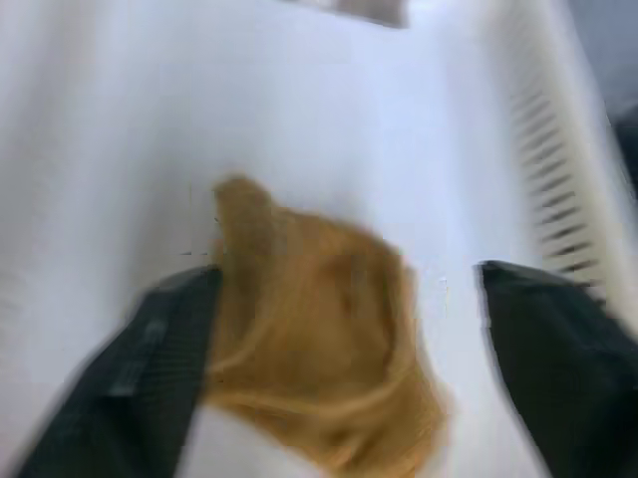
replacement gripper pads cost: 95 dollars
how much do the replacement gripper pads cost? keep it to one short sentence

the replacement gripper pads cost 95 dollars.

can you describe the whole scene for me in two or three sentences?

a crumpled mustard-brown piece of cloth lies on a white surface between two dark gripper fingers. a pale edge with a row of slots runs down the right side, and part of another greyish item shows at the top. the picture is fairly blurry.

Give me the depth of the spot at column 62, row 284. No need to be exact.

It's 0.14 m away.

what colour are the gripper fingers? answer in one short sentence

the gripper fingers are black.

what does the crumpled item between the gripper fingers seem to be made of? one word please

fabric

